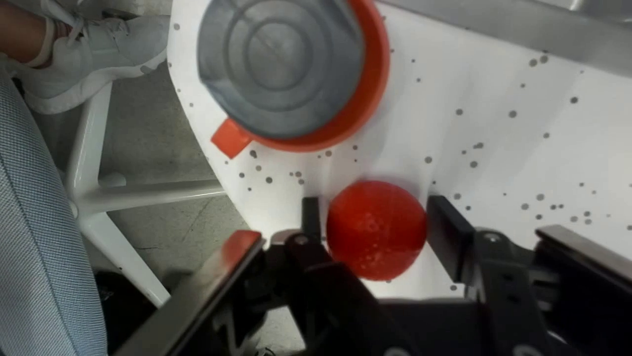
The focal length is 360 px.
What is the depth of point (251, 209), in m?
0.182
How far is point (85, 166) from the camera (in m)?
0.658
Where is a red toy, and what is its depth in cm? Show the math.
Pixel: (375, 242)
Edges: (334, 197), (416, 259)
Size in pixels = sqrt((416 - 334)**2 + (259 - 197)**2) = 103 px
Physical size ~ 4.2 cm
Depth = focal length * physical size / size in pixels = 360 * 4.2 / 103 = 14.7 cm
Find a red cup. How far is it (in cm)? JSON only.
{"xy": [377, 74], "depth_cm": 11.4}
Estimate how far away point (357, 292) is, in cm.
9.0
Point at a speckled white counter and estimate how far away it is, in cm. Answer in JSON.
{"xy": [493, 163], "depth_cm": 15.9}
